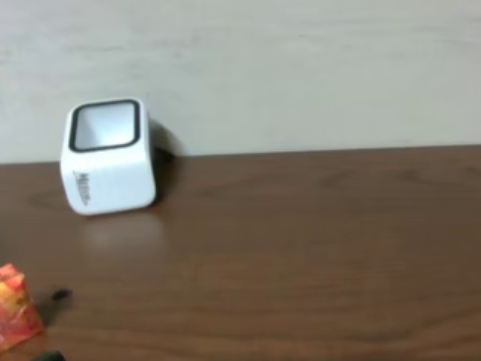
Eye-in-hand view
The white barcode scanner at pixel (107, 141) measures 0.09 m across.
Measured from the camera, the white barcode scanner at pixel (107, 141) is 0.50 m away.
